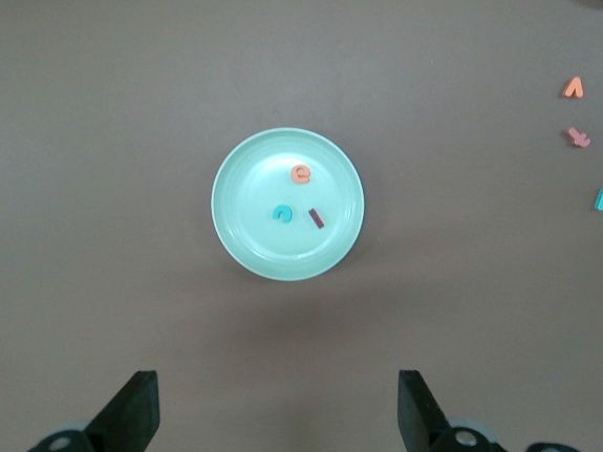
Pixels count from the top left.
(1) Using depth, how far is the surface at (95, 299) from the surface at (288, 71)?
(A) 26.7 centimetres
(B) 63.6 centimetres
(C) 41.2 centimetres
(D) 17.3 centimetres
Solution: (C) 41.2 centimetres
(2) What's the distance between the surface at (425, 408) and the surface at (303, 188)?
(A) 86.0 centimetres
(B) 43.4 centimetres
(C) 11.1 centimetres
(D) 21.9 centimetres
Solution: (B) 43.4 centimetres
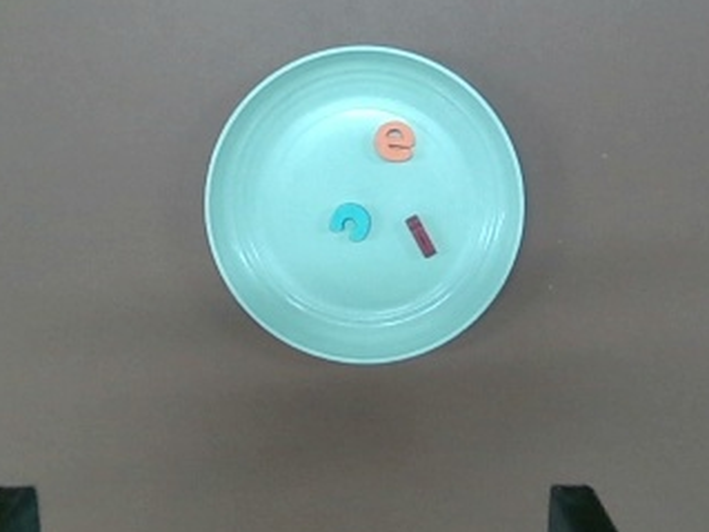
(3) Using depth, how far is the surface at (121, 317) from the surface at (470, 528)?
(A) 106.1 centimetres
(B) 27.2 centimetres
(C) 53.8 centimetres
Solution: (B) 27.2 centimetres
(4) What's the distance between the surface at (3, 241) and the surface at (281, 156)?
(A) 10.3 centimetres
(B) 36.7 centimetres
(C) 19.5 centimetres
Solution: (C) 19.5 centimetres
